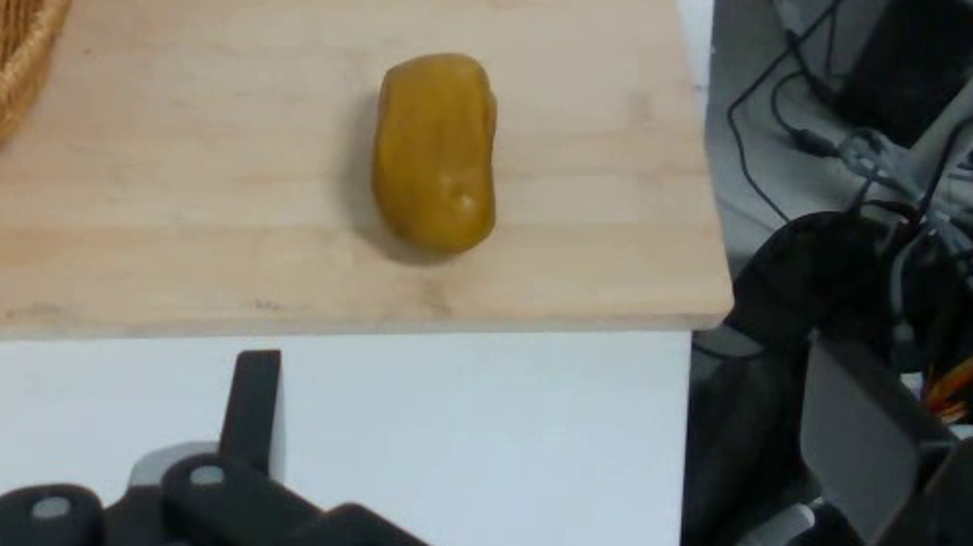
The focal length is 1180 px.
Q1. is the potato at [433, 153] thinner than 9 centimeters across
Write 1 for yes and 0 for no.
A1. 1

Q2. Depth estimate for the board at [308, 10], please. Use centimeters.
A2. 58.6 centimeters from the camera.

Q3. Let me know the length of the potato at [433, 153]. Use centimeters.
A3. Best guess, 9.0 centimeters.

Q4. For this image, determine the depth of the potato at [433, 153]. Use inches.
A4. Somewhere near 19.6 inches.

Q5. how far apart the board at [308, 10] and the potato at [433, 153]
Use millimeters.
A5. Somewhere around 130 millimeters.

